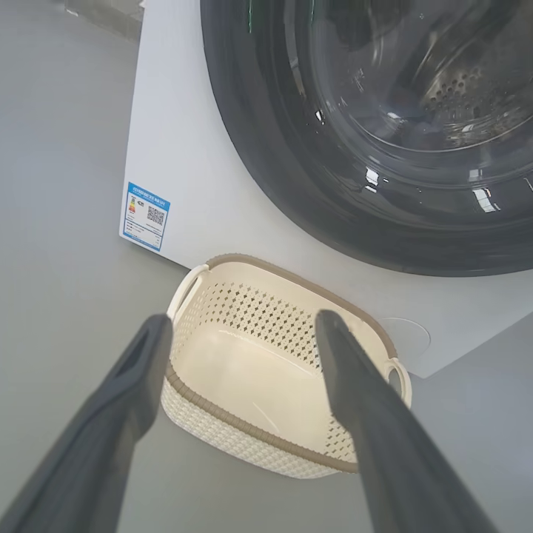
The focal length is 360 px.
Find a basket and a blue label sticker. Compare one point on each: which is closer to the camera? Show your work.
Basket: pixel (254, 437), depth ≈ 32.4 cm
Blue label sticker: pixel (146, 216), depth ≈ 52.0 cm
Depths: 32.4 < 52.0
Closer to the camera: basket
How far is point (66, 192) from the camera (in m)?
0.597
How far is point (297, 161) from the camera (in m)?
0.374
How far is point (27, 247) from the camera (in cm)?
51.0
